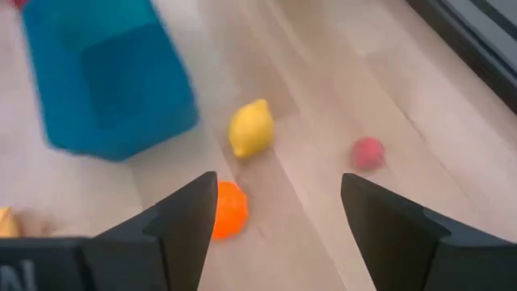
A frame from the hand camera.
> Would a rightward swipe starting at the pink-red round toy fruit @ [368, 149], as seen by the camera, head toward the blue tupperware?
Options: no | yes
no
> After a horizontal flip of the image, would the pink-red round toy fruit @ [368, 149] sit on the left side of the blue tupperware?
Options: no | yes
yes
